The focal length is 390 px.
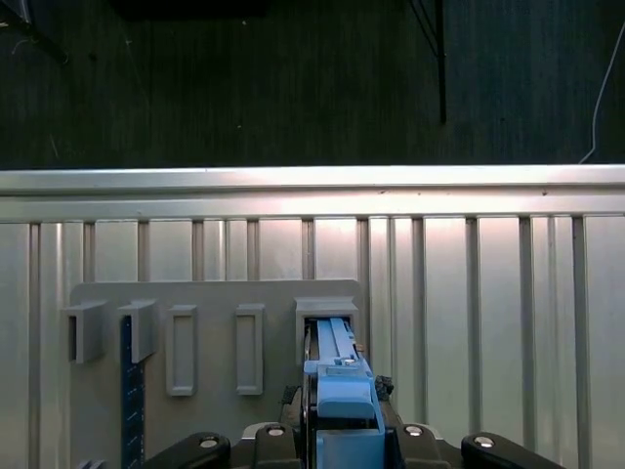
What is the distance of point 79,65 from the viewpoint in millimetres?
1094

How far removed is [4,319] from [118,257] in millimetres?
93

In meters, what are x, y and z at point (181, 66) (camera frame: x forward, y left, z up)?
(1.095, 0.376, 0.491)

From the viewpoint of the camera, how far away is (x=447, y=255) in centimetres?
28.1

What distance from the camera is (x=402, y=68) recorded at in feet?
3.637

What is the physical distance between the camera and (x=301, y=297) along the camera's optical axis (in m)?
0.271

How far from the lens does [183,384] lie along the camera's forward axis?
26.0 centimetres

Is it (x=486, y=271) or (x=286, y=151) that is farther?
(x=286, y=151)

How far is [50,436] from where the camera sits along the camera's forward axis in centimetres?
27.2

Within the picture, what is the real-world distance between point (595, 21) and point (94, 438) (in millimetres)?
1550

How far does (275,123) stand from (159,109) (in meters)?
0.334

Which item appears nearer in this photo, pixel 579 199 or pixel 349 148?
pixel 579 199

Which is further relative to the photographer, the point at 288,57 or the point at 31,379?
the point at 288,57

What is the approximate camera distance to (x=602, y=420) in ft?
0.916

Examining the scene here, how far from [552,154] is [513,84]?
0.236 metres

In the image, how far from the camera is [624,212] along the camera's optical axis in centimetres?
28.3

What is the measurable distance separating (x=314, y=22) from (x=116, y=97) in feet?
1.992

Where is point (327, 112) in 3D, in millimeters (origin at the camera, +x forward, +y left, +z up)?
(1098, -43, 358)

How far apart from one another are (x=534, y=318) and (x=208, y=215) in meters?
0.249

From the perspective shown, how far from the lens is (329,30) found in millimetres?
1107

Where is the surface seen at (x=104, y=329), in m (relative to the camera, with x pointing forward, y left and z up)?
(0.266, 0.144, -0.063)
